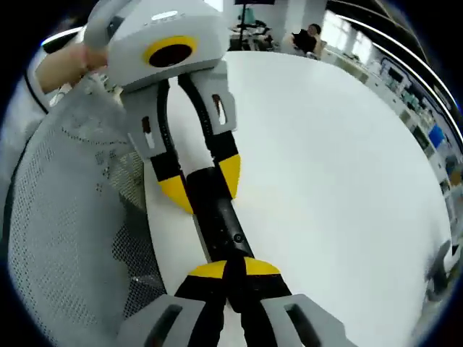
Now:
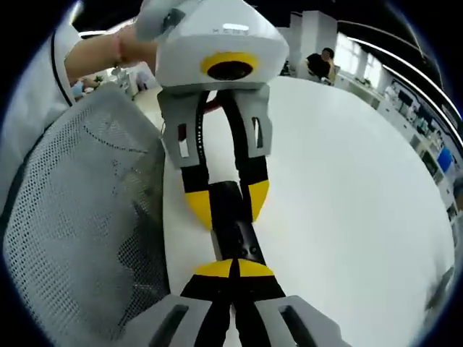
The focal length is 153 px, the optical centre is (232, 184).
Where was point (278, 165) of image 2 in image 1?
[259, 142]
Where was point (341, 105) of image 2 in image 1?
[327, 79]
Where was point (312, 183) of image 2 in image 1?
[296, 158]
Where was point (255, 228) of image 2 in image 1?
[234, 208]
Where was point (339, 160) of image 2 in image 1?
[325, 134]
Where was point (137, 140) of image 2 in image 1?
[116, 132]
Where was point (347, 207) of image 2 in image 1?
[335, 183]
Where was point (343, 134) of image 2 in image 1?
[330, 107]
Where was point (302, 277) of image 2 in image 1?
[288, 257]
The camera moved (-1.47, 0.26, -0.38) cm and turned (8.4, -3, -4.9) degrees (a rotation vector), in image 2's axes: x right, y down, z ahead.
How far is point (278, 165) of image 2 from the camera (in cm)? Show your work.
In image 1: (259, 142)
Lens distortion: small
Corrected for the turn = (259, 142) rotated by (-8.4, 3, 4.9) degrees = (269, 168)
Shift in x = 269 - 278 = -9 px, too small to triangulate
Depth ≈ 21.9 cm
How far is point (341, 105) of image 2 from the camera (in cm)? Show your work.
In image 1: (327, 79)
Lens distortion: too large to triangulate
Depth ≈ 43.7 cm
